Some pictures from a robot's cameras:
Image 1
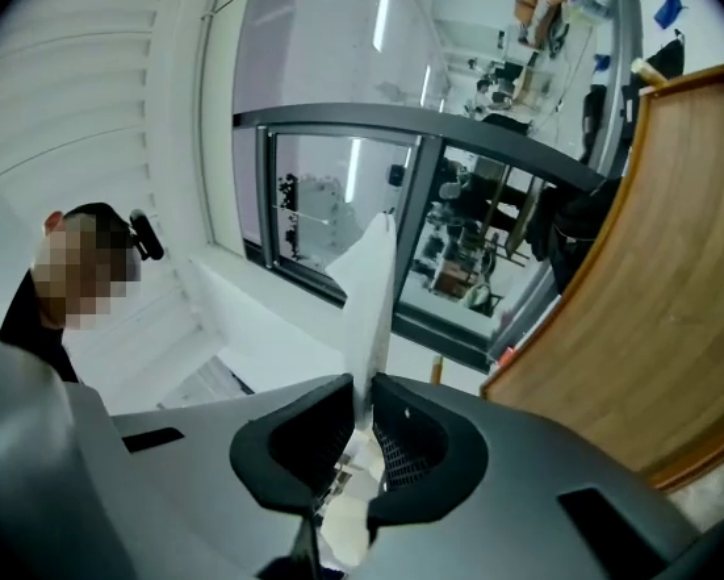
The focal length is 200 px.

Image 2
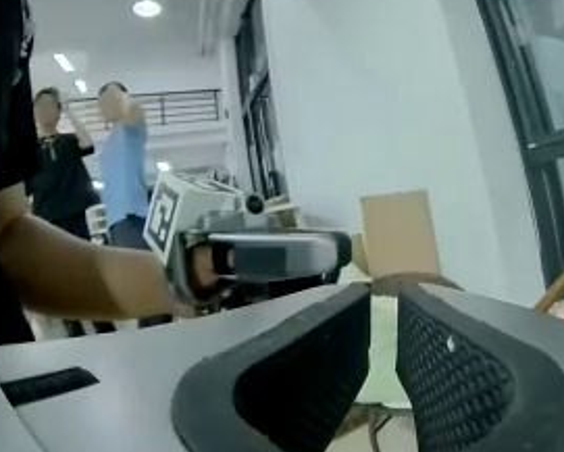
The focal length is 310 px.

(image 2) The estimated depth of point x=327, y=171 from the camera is 87.8 inches.
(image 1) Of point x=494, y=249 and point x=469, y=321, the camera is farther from point x=469, y=321.
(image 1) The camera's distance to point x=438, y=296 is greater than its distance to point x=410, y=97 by 19.7 inches.
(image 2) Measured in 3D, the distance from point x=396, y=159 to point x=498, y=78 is 24.2 inches.
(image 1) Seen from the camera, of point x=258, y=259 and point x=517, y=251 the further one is point x=258, y=259.
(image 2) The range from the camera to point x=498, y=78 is 37.0 inches.
